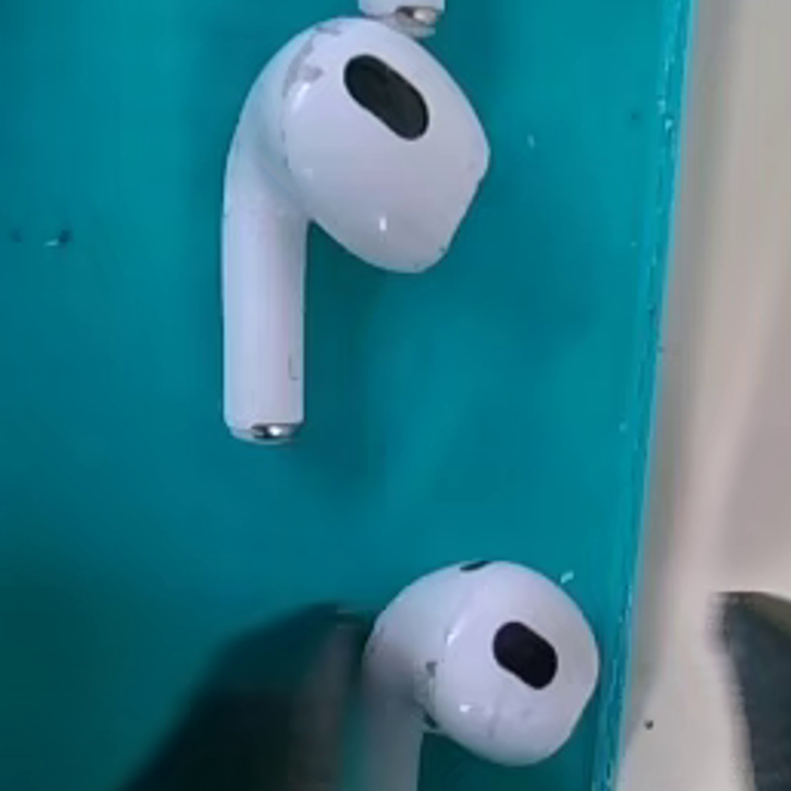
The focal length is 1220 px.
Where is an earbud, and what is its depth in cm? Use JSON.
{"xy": [357, 139], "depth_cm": 8.7}
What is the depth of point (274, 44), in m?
0.10
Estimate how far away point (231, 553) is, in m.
0.11
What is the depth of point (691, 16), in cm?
10.0
